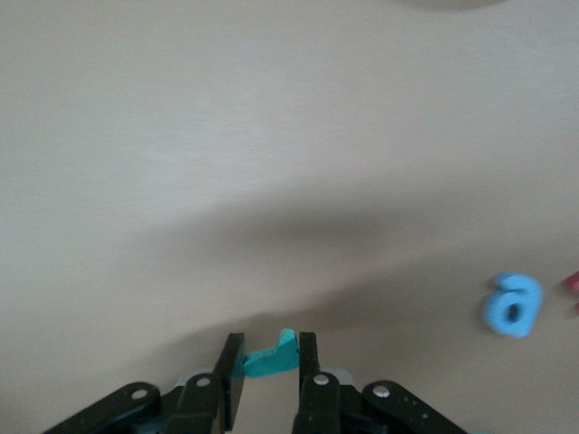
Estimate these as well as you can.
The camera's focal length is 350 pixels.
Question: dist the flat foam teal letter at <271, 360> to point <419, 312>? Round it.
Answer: 9 cm

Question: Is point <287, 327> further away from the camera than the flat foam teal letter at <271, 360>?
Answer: Yep

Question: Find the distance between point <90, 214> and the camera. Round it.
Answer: 18 cm

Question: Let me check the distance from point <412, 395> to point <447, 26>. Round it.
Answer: 18 cm

